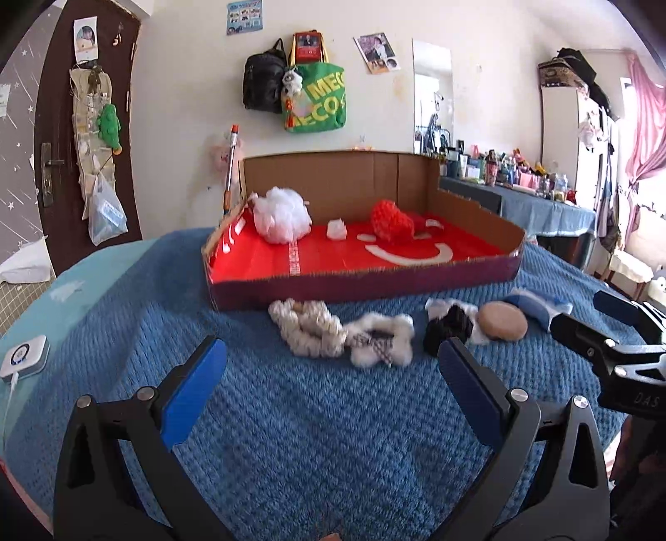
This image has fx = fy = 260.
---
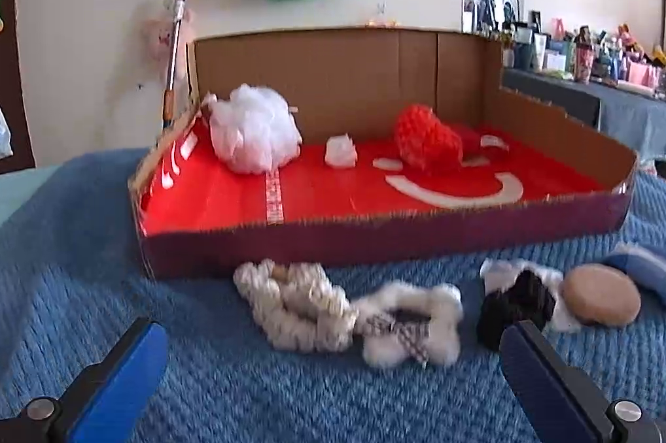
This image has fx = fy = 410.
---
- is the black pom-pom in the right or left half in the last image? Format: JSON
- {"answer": "right"}
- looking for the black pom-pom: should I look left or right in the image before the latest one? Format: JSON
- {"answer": "right"}
